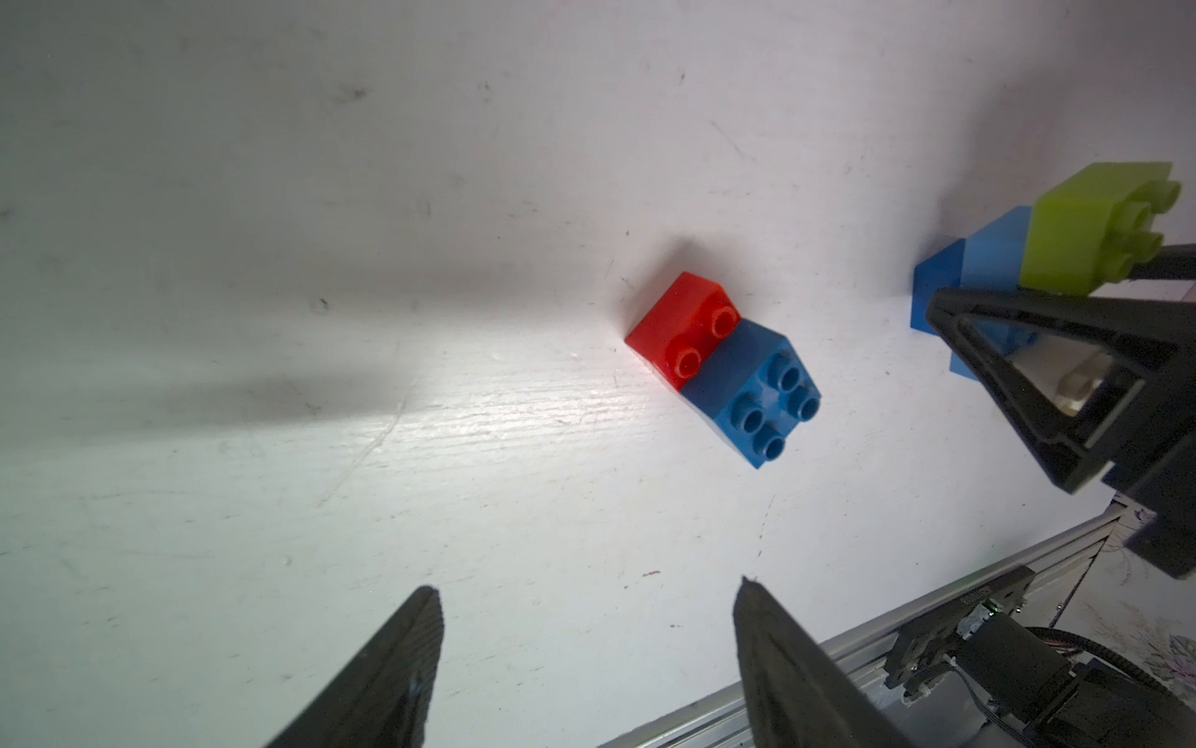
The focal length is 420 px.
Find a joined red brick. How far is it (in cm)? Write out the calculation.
Position in the image: (681, 326)
Endpoints: (652, 365), (721, 286)
Size in the image = √((721 - 652)² + (365 - 286)²) = 105 px
True size ≈ 3.1 cm
Depth = focal length · true size / size in the image = 420 · 3.1 / 105 = 12.4 cm
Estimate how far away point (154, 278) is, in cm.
9.1
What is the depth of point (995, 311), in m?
0.157
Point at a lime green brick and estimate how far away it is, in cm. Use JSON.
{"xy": [1087, 232], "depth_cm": 13.7}
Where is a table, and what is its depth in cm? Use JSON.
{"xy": [323, 453], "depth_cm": 11.9}
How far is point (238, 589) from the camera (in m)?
0.124
